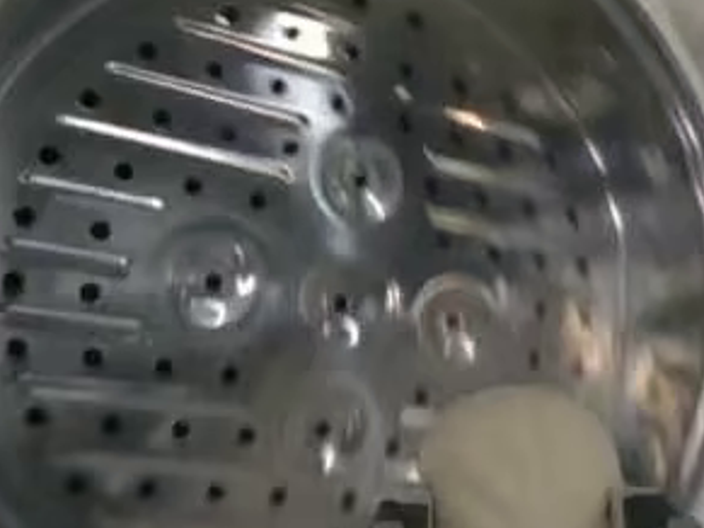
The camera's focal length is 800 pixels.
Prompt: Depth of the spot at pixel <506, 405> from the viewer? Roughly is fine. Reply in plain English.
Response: The spot at pixel <506, 405> is at a depth of 23 centimeters.

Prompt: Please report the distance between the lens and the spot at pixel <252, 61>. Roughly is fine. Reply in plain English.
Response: From the lens, the spot at pixel <252, 61> is about 34 centimeters away.

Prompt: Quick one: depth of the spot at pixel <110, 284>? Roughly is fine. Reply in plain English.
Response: The photo places the spot at pixel <110, 284> at a depth of 31 centimeters.

